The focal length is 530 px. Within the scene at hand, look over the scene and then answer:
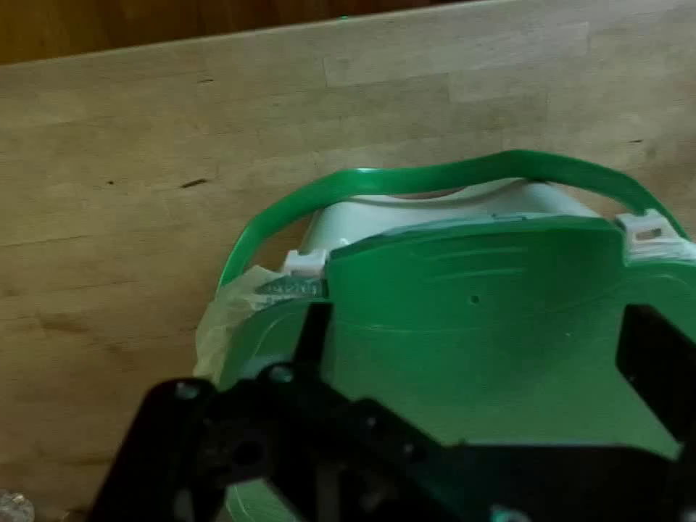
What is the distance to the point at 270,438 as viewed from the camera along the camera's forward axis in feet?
0.379

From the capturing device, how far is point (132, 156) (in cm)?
43.0

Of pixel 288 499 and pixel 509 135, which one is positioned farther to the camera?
pixel 509 135

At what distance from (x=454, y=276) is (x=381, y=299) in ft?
0.100

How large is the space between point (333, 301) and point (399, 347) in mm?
35

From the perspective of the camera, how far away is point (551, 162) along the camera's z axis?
0.403 meters

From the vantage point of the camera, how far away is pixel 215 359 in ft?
0.760

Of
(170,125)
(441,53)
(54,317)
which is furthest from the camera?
(54,317)

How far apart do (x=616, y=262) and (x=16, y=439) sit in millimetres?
593

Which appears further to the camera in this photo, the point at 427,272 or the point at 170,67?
the point at 170,67

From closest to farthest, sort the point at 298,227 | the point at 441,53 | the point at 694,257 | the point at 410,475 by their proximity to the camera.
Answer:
the point at 410,475
the point at 694,257
the point at 441,53
the point at 298,227

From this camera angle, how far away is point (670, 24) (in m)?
0.376

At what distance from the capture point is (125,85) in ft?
1.334

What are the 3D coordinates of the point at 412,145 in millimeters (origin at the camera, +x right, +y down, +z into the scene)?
(51, -91, 418)

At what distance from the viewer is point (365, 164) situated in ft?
1.397

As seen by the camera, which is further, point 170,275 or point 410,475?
point 170,275

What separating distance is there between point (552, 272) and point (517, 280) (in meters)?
0.014

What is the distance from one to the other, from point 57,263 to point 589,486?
19.07 inches

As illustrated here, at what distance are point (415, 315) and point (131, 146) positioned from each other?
1.016ft

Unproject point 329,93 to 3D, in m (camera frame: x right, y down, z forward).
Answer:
(-0.014, -0.126, 0.404)

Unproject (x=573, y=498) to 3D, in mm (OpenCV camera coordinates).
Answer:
(35, 37, 81)

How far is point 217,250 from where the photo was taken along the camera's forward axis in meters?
0.462

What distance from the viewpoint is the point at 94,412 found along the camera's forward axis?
0.539 metres
